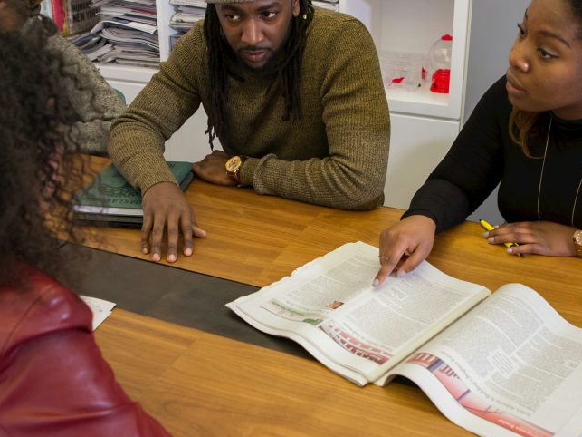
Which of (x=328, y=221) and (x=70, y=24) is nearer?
(x=328, y=221)

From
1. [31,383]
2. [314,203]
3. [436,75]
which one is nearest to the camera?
[31,383]

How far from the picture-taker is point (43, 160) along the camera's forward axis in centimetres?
83

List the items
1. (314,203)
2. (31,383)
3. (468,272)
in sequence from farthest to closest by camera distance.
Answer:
(314,203) > (468,272) > (31,383)

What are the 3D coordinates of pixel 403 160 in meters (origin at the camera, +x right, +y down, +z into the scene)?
(0.39, -0.20, 2.68)

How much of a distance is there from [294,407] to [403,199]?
1.77m

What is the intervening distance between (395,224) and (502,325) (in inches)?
14.7

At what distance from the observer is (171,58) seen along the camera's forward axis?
191cm

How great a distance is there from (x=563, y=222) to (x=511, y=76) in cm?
32

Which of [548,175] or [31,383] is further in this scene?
[548,175]

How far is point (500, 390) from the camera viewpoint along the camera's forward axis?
1068 millimetres

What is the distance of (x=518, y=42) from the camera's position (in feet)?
4.75

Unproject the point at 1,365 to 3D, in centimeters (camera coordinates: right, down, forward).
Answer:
(-27, 14, 72)

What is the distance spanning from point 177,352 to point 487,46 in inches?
78.5

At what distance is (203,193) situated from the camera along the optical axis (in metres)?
1.76

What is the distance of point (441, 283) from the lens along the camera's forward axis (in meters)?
1.34

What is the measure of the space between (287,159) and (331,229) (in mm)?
390

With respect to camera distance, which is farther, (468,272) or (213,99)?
(213,99)

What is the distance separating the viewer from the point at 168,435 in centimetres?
85

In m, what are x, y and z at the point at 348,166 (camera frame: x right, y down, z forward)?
(0.12, -0.11, 1.68)

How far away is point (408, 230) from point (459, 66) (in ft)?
3.93

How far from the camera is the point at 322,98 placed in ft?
5.81

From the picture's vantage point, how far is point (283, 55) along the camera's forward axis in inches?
70.6
